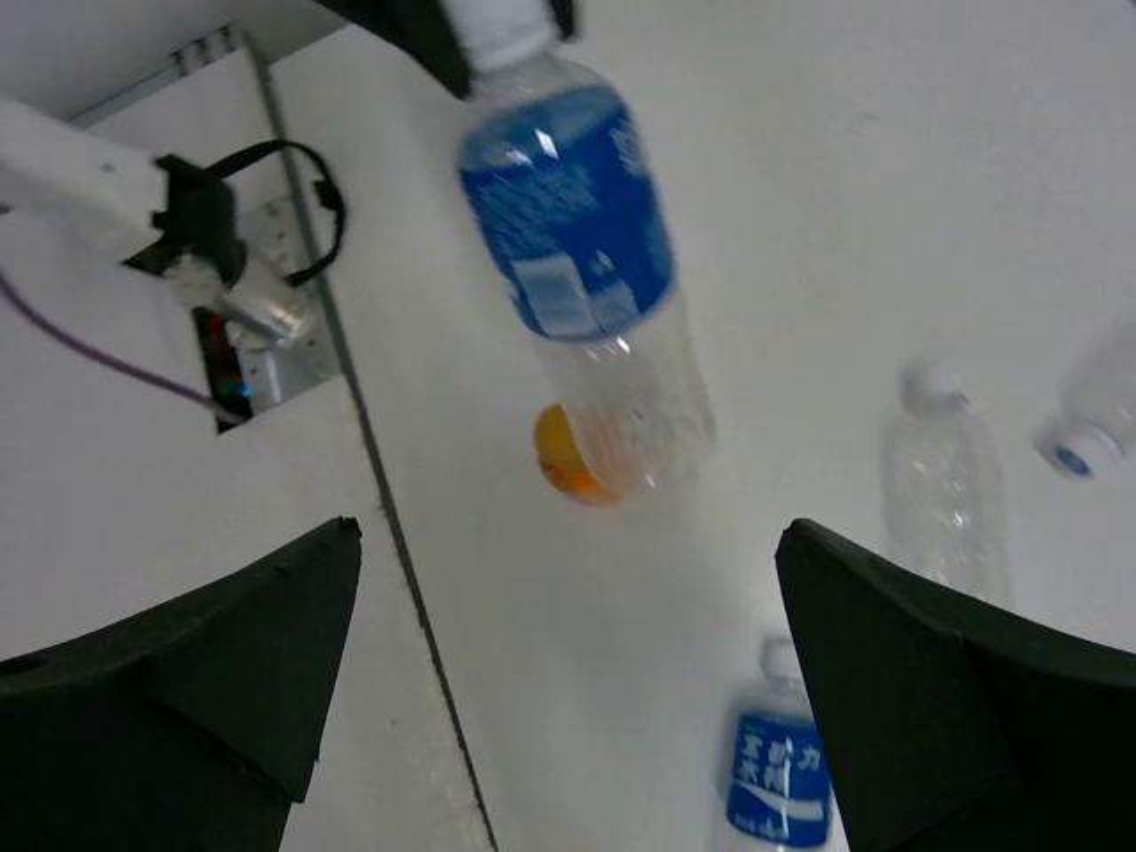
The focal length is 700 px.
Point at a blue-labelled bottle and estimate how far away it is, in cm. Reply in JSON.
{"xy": [558, 185], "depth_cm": 21.2}
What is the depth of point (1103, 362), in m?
0.482
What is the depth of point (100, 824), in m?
0.068
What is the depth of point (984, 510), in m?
0.478
